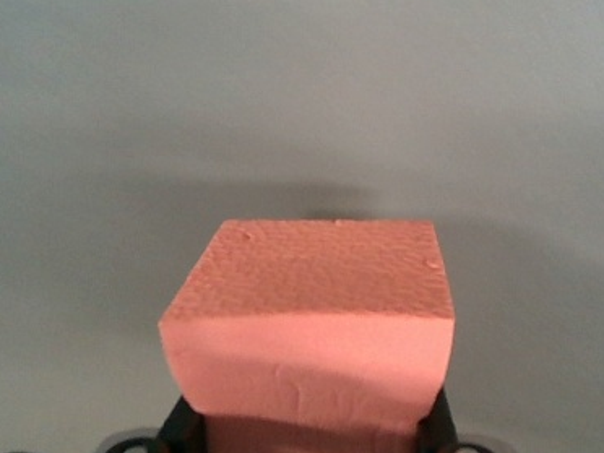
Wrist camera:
1. Find an orange block and give the pixel. If something is missing from the image, reply "can't see it".
(310,314)
